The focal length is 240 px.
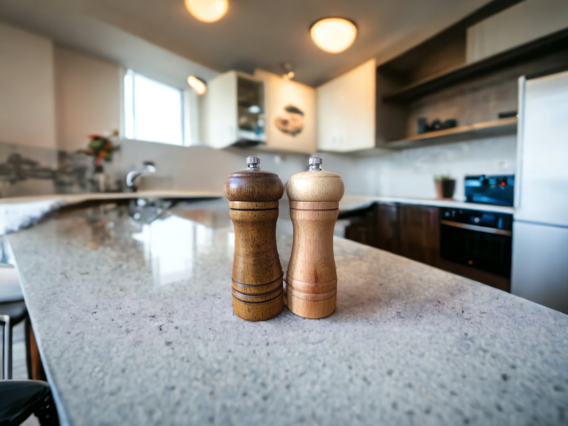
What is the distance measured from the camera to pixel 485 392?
0.21m

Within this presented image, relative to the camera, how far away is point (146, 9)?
6.13 feet

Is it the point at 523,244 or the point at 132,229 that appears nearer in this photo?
the point at 132,229

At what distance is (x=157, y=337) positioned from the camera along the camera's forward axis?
0.29m

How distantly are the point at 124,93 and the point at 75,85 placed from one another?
0.37 m

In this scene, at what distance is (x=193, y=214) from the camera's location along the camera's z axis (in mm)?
1612

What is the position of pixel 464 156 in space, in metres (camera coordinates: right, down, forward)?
(1.70, -0.53, 2.23)

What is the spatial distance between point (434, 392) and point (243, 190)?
0.27 meters

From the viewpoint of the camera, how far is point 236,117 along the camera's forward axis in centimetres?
253

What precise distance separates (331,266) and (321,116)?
3143 mm

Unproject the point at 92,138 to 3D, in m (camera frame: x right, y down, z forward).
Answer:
(-1.77, -0.69, 2.20)

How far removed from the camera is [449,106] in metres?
2.32

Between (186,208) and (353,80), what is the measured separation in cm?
226

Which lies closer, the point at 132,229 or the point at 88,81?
the point at 132,229

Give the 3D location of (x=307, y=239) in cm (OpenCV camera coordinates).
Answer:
(3, 4, 33)

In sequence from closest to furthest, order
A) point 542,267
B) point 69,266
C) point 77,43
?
1. point 69,266
2. point 542,267
3. point 77,43

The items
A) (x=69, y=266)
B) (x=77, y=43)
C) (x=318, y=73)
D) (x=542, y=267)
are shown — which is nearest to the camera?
(x=69, y=266)

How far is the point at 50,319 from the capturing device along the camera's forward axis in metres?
0.31

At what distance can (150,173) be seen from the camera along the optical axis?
8.07ft

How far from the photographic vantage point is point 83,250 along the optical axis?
68cm

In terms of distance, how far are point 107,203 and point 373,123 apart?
2.60m

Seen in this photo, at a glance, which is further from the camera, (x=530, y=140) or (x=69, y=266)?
(x=530, y=140)

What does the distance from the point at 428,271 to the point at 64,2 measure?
9.36 ft
